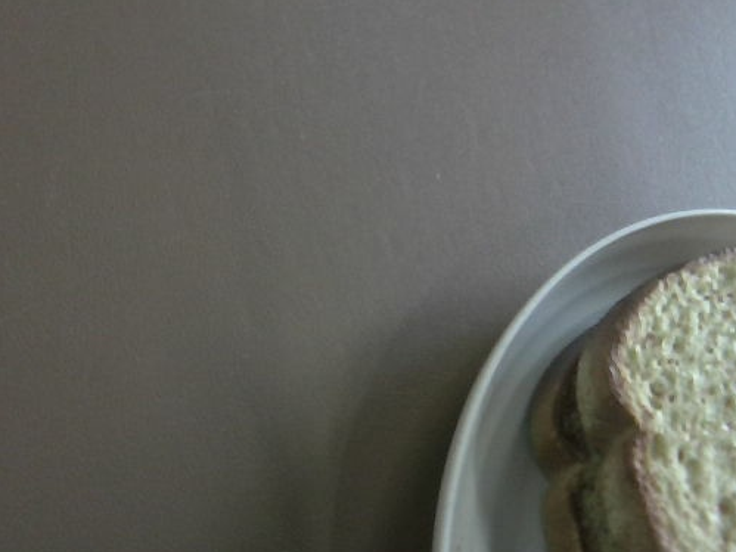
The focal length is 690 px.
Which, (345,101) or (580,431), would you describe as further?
(345,101)

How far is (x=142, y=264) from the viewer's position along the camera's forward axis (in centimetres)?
16.7

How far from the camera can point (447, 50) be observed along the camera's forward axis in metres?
0.209

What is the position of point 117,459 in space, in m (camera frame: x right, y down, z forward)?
(-0.056, 0.041, 0.155)

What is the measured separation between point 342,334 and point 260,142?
2.17 inches

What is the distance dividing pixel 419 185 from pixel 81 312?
94 millimetres

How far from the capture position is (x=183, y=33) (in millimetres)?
185

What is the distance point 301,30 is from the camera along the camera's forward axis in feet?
0.642

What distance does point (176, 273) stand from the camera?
6.66 inches

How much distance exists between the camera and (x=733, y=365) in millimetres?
156

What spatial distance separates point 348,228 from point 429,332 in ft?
0.117

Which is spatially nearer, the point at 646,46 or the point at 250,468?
the point at 250,468

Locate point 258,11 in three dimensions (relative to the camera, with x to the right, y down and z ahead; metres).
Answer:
(-0.030, -0.073, 0.193)

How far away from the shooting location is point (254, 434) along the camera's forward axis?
16.5cm

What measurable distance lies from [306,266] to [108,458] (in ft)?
0.214

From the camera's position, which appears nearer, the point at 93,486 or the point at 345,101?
the point at 93,486

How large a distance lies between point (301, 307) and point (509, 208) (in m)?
0.070

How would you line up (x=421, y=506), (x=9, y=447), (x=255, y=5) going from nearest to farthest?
(x=9, y=447)
(x=421, y=506)
(x=255, y=5)

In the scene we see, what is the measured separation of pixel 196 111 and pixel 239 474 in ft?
0.302

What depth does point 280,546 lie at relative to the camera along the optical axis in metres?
0.161

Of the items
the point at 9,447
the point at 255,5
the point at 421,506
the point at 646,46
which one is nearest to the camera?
the point at 9,447

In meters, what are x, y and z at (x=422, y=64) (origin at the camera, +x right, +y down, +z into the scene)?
(0.016, -0.062, 0.205)

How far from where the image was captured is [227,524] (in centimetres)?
15.8
